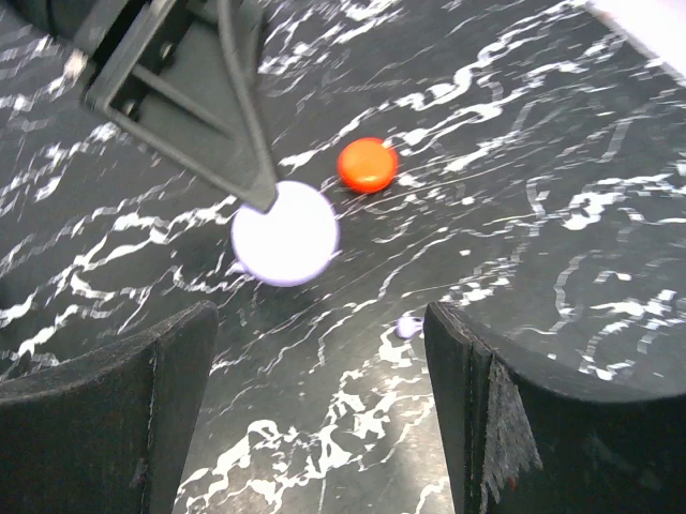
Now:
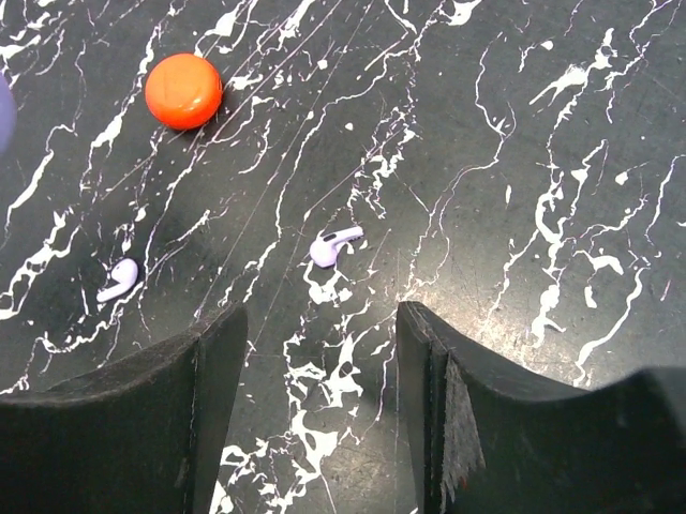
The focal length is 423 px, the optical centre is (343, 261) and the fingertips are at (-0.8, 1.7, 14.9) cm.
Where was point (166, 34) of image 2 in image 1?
[370, 119]
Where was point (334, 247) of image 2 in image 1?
[415, 328]
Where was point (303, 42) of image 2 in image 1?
[461, 179]
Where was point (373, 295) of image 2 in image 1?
[424, 374]
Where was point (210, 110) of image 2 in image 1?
[377, 188]
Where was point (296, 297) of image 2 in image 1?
[369, 345]
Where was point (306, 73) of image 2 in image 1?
[452, 200]
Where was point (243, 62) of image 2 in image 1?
[414, 168]
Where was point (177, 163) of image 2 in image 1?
[334, 208]
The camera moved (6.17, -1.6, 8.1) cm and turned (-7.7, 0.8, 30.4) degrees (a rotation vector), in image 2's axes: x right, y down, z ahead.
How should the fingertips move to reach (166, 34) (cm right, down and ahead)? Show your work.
In image 1: (370, 119)
Lens distortion: small
Corrected for the turn = (370, 119) rotated by (7.7, -0.8, -30.4) degrees = (271, 63)
Parallax in x = 271 - 166 = 105 px
Pixels from centre = 271 - 343 = -72 px
Depth = (focal length × move right - pixels from centre × move ahead) / parallax = (423 × 6.17 - (-72) × 8.1) / 105 = (2609.91 - (-583.2)) / 105 = 3193.11 / 105 = 30.4 cm
Right of the camera ≈ -12.9 cm
Down from the camera ≈ -16.5 cm
From the fingertips = (right, down, depth) - fingertips = (-12.9, -16.5, 30.4) - (-0.8, 1.7, 14.9) = (-12.1, -18.2, 15.5) cm
Between the fingers? no
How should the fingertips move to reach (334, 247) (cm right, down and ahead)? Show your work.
In image 1: (415, 328)
Lens distortion: small
Corrected for the turn = (415, 328) rotated by (7.7, -0.8, -30.4) degrees = (418, 230)
Parallax in x = 418 - 334 = 84 px
Pixels from centre = 418 - 343 = 75 px
Depth = (focal length × move right - pixels from centre × move ahead) / parallax = (423 × 6.17 - 75 × 8.1) / 84 = (2609.91 - 607.5) / 84 = 2002.41 / 84 = 23.8 cm
Right of the camera = (x - centre x) × depth / focal length = (334 - 343) × 23.8 / 423 = -0.5 cm
Down from the camera = (y - centre y) × depth / focal length = (247 - 261) × 23.8 / 423 = -0.8 cm
From the fingertips = (right, down, depth) - fingertips = (-0.5, -0.8, 23.8) - (-0.8, 1.7, 14.9) = (0.3, -2.5, 8.9) cm
Between the fingers? no
